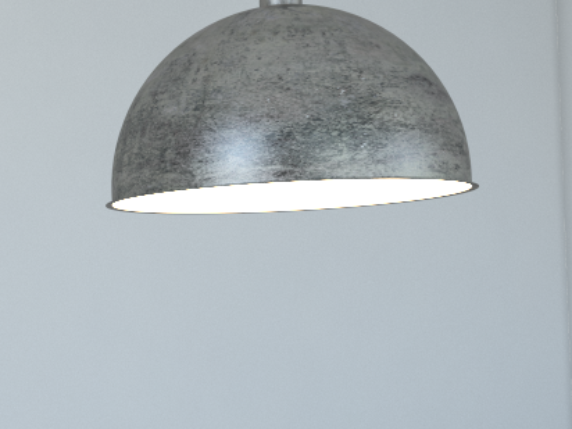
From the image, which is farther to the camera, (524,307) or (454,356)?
(524,307)

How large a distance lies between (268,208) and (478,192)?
5534 millimetres

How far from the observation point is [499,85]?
26.2ft

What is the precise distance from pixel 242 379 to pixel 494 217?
2427 mm

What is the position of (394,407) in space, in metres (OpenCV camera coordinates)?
(0.61, 1.09, 6.98)

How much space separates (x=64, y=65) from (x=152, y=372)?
1.46 metres

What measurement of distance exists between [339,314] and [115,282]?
157cm

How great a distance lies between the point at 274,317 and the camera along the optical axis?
6.31m

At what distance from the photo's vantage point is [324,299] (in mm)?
6607

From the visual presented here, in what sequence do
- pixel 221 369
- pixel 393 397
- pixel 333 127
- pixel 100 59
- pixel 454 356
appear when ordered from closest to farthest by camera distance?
pixel 333 127 < pixel 100 59 < pixel 221 369 < pixel 393 397 < pixel 454 356

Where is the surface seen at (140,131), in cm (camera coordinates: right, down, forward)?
(-22, -13, 188)

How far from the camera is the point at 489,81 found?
7902 mm

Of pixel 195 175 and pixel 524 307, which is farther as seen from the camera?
pixel 524 307

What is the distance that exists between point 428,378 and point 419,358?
14cm

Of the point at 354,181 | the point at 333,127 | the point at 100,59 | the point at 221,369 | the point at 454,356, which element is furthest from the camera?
the point at 454,356

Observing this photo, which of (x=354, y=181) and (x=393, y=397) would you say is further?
(x=393, y=397)

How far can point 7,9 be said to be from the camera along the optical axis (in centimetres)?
523

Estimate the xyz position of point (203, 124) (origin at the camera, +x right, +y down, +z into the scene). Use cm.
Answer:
(-12, -13, 180)

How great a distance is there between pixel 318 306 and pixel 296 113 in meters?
4.84

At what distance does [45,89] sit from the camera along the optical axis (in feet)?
17.5

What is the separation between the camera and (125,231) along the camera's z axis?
5.62m

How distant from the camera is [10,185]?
516cm

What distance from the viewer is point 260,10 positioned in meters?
1.95
